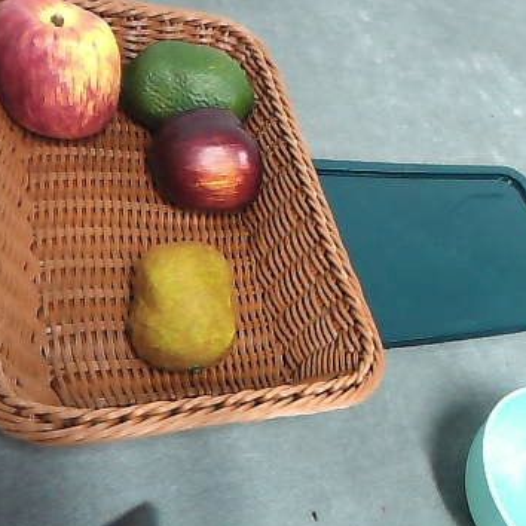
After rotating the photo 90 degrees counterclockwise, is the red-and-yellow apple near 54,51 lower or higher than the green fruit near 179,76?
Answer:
lower
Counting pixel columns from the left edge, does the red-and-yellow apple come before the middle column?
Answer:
yes
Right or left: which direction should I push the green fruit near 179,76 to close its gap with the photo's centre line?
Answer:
right
